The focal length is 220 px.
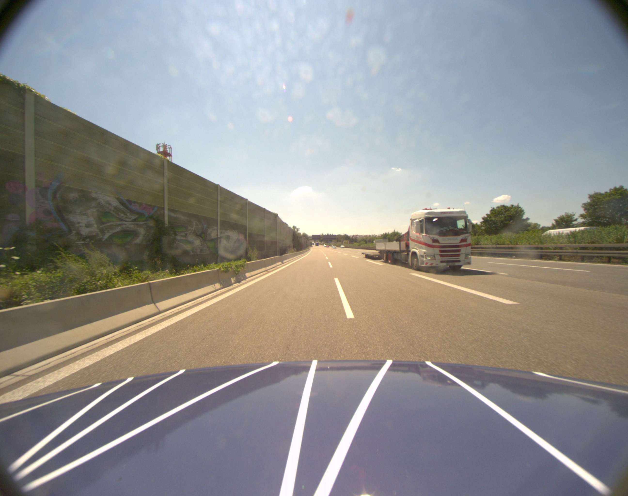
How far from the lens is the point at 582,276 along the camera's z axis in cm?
948

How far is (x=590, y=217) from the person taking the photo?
32889 millimetres

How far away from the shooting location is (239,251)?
15304mm

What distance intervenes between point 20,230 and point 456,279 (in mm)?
14041

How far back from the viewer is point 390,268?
50.5ft

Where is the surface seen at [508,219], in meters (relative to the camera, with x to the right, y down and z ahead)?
(42.37, -6.82, 48.27)

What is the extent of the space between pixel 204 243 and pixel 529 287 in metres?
14.2

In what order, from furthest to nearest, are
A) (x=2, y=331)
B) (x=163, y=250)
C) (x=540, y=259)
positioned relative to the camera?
(x=540, y=259) > (x=163, y=250) > (x=2, y=331)

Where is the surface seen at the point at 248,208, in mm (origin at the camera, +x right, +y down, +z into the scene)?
(-5211, -3299, 17348)

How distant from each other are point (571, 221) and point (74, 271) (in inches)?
2256

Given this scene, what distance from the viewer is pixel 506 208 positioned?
4826cm

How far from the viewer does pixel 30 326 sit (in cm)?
328

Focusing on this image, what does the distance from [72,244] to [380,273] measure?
505 inches

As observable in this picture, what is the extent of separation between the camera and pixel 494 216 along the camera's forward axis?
48.6 m

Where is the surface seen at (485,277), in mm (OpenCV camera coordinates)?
(7939, 1269, 10293)

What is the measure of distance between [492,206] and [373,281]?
5668 cm

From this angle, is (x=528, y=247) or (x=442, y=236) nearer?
(x=442, y=236)

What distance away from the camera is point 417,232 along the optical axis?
16.0 m

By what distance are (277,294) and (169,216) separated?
587 cm

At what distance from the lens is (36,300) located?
13.9 ft

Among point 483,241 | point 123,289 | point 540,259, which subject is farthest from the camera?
point 483,241

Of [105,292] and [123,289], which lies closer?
[105,292]

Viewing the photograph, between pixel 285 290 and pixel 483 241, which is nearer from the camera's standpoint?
pixel 285 290
